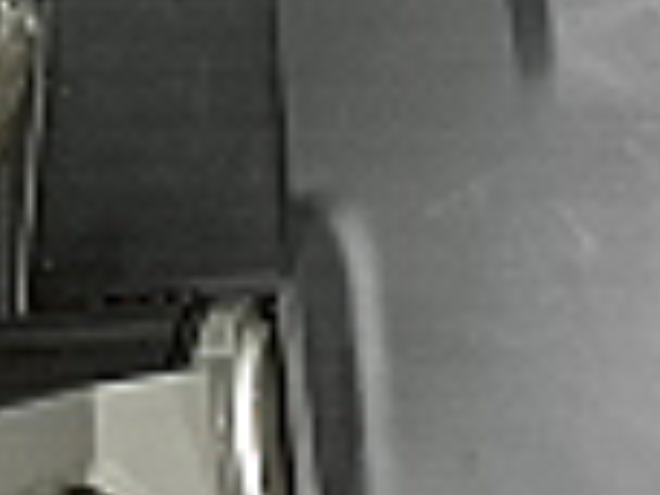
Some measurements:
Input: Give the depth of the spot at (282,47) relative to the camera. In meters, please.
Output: 0.441 m
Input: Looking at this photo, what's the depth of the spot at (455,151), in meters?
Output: 0.416 m
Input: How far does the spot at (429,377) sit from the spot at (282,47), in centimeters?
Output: 19.6 cm
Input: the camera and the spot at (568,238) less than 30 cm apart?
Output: no
